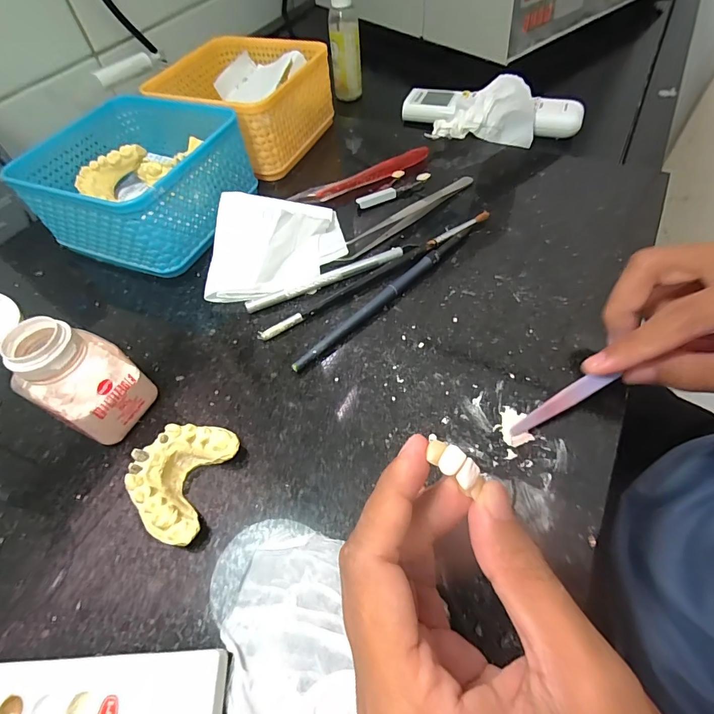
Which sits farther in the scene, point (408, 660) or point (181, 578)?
point (181, 578)

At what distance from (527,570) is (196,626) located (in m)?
0.139

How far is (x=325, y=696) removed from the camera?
150mm

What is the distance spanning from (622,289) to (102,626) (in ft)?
0.959

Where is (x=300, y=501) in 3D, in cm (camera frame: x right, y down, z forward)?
(-2.8, 7.1, 19.6)

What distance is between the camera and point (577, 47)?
512 millimetres

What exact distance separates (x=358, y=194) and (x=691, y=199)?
1.167 m

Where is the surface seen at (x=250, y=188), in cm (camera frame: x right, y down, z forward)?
(-9.0, -14.3, 33.5)

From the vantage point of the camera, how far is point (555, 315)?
24.7 centimetres

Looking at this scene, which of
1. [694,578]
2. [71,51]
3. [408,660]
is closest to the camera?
[408,660]

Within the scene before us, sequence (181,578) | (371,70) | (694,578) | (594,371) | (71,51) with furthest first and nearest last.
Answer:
(371,70), (71,51), (694,578), (594,371), (181,578)

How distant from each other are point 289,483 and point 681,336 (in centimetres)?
19.8

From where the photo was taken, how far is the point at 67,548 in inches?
7.47

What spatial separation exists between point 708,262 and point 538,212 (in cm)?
13.5

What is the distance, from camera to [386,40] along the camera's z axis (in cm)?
54.1

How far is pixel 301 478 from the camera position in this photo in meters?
0.203

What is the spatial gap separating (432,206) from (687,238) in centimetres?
119.2

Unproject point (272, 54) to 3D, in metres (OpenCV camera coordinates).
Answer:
(-0.083, -0.296, 0.388)

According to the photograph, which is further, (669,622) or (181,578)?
(669,622)

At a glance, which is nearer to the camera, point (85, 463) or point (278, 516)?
point (278, 516)

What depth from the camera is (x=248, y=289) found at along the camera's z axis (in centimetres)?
27.2

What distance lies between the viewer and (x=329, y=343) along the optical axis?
24.2 cm

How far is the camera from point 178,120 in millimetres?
332
